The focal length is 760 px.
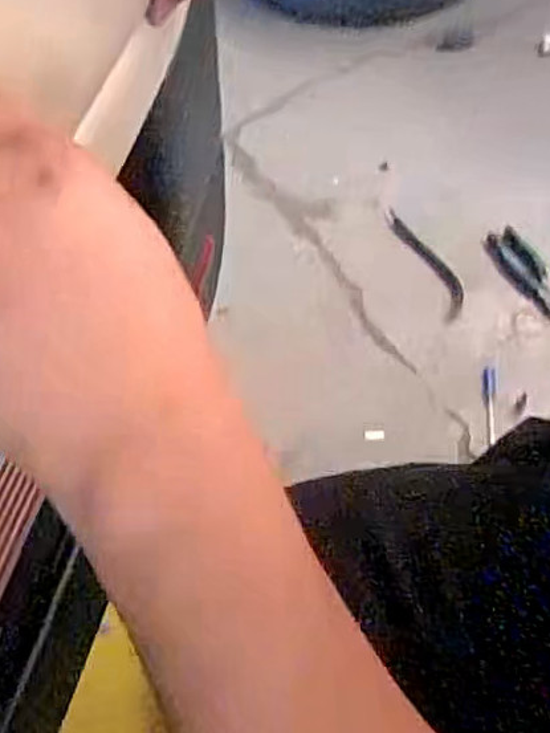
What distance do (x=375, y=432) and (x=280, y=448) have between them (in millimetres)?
142

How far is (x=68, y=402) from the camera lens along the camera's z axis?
0.215 m

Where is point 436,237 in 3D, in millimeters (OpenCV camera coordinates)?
(279, -222, 1309)

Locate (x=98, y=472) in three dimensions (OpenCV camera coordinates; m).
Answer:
(-0.051, 0.030, 0.216)

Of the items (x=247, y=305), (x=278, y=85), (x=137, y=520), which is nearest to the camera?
(x=137, y=520)

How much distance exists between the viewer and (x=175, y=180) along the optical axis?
57.4 centimetres

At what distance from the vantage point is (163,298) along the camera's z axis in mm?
227

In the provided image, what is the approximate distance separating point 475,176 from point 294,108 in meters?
0.385

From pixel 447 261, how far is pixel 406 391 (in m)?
0.268

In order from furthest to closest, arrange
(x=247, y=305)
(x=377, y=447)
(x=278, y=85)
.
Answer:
(x=278, y=85) → (x=247, y=305) → (x=377, y=447)

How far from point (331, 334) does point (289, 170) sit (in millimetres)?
362

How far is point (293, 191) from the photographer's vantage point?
1360 millimetres

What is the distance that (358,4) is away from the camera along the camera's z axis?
1.608 meters

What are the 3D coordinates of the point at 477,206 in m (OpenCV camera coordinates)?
(0.358, -0.284, 1.341)

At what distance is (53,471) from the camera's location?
0.217 m

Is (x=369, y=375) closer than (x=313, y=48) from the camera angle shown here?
Yes

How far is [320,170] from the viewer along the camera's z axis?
1.389 meters

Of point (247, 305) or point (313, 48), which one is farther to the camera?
point (313, 48)

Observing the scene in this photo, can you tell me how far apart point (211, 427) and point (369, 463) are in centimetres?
85.8

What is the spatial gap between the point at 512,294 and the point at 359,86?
60.3 cm

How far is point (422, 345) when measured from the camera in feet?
3.906

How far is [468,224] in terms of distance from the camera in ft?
4.338

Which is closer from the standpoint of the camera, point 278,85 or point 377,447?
point 377,447
